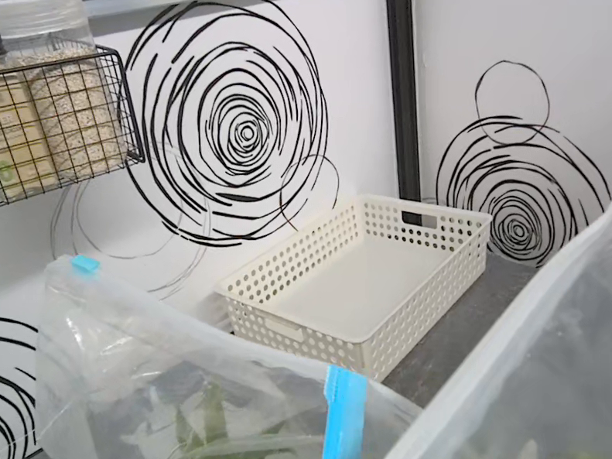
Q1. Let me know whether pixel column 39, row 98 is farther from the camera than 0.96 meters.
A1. No

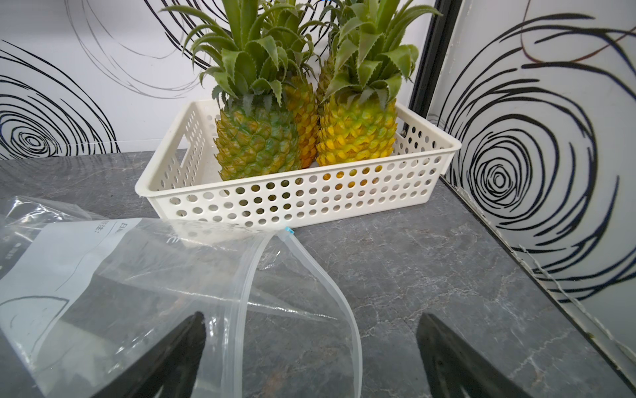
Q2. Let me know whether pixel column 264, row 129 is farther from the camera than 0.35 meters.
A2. No

